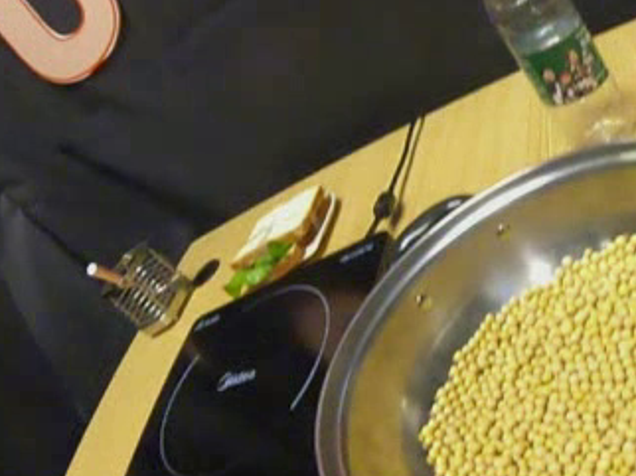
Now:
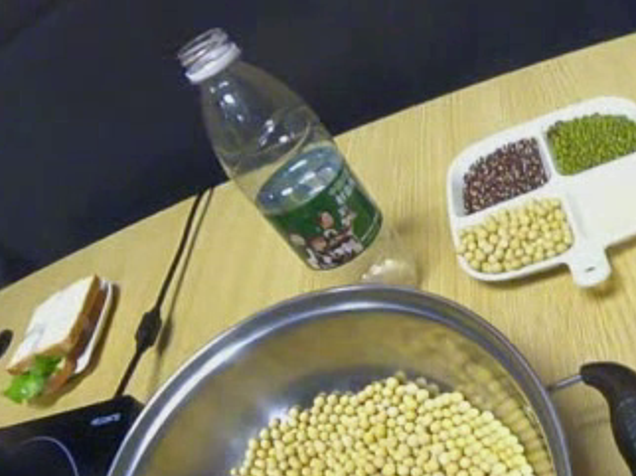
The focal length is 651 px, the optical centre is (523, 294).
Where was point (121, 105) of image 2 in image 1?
[343, 46]
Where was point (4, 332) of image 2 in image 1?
[212, 260]
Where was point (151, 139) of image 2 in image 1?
[370, 75]
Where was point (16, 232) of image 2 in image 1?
[214, 186]
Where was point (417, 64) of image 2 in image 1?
out of view
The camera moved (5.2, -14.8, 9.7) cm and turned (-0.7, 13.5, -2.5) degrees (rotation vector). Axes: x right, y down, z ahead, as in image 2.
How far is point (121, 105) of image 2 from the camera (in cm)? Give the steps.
Match in image 1: (343, 46)
Lens distortion: too large to triangulate
Depth by eye ≈ 58.7 cm
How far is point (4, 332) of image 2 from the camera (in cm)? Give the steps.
Match in image 1: (212, 260)
Lens distortion: too large to triangulate
Depth by eye ≈ 61.0 cm
